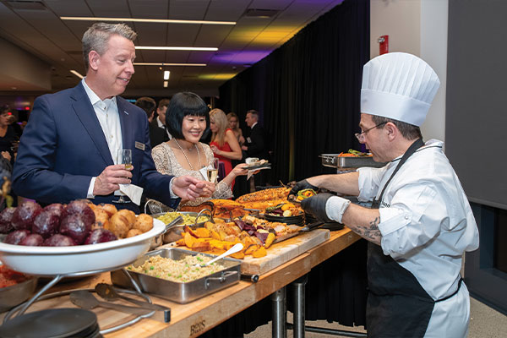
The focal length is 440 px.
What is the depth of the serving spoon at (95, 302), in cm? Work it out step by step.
Edge pixels: (74, 291), (152, 315)
Real size across the view ≈ 23.2 cm
Apparent size = √((152 - 74)² + (315 - 291)²) = 82 px
Depth = focal length × real size / apparent size = 440 × 23.2 / 82 = 124.5 cm
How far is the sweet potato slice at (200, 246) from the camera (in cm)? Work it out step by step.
Edge pixels: (191, 247), (210, 246)
Real size across the view ≈ 7.2 cm
Apparent size = √((210 - 191)² + (247 - 246)²) = 19 px
Depth = focal length × real size / apparent size = 440 × 7.2 / 19 = 166.7 cm
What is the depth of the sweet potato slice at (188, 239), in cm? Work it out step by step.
Edge pixels: (183, 235), (194, 243)
Real size across the view ≈ 5.3 cm
Apparent size = √((194 - 183)² + (243 - 235)²) = 14 px
Depth = focal length × real size / apparent size = 440 × 5.3 / 14 = 166.6 cm
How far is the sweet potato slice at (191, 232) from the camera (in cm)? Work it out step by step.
Edge pixels: (183, 228), (198, 236)
Real size across the view ≈ 7.3 cm
Apparent size = √((198 - 183)² + (236 - 228)²) = 17 px
Depth = focal length × real size / apparent size = 440 × 7.3 / 17 = 188.9 cm
